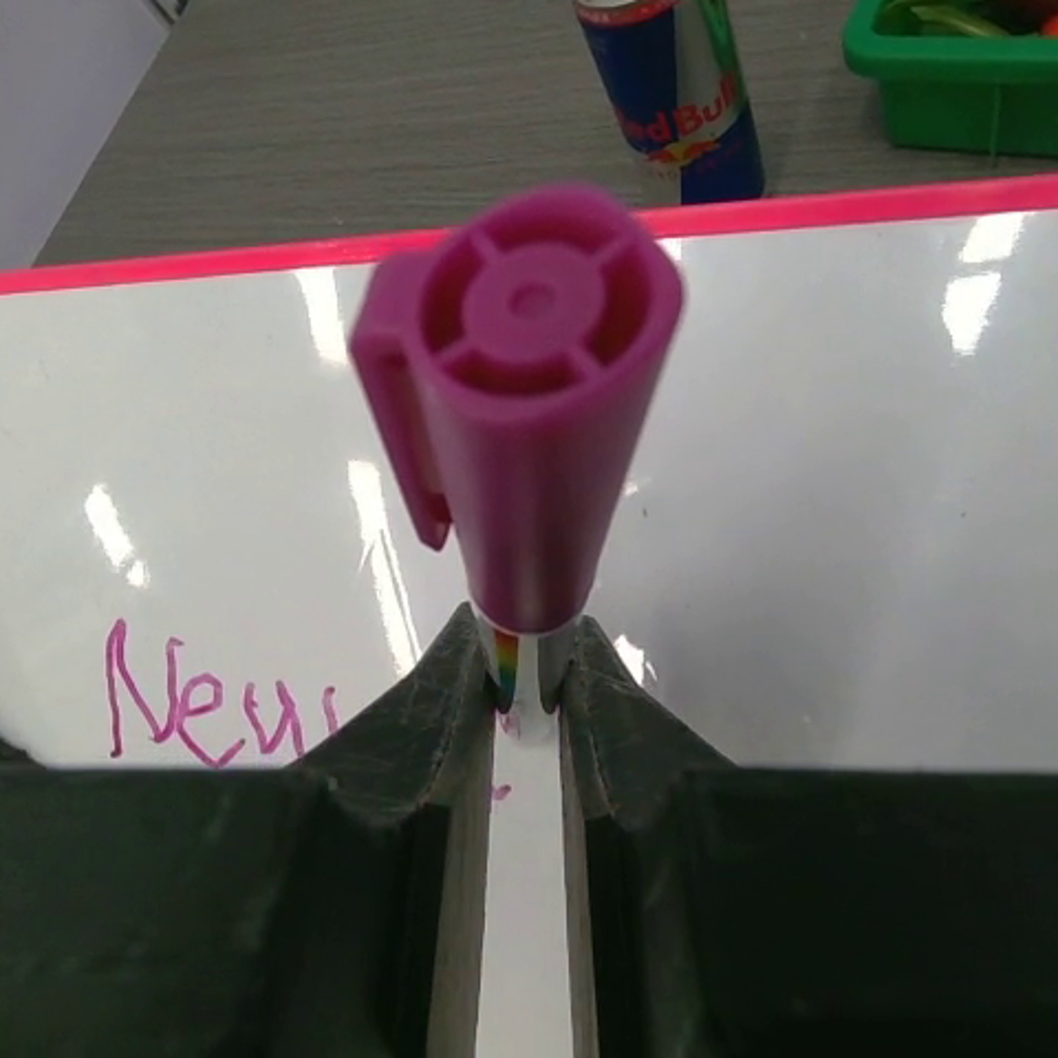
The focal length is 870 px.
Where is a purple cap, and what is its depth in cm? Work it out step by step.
Position in the image: (508, 347)
Endpoints: (351, 345), (636, 437)
Span in pixels = √((636 − 351)² + (437 − 345)²) = 299 px
Actual span ≈ 1.7 cm
Distance from the camera = focal length × actual span / span in pixels = 870 × 1.7 / 299 = 4.9 cm
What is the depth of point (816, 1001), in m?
0.029
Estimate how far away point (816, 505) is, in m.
0.164
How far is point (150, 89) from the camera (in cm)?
66.2
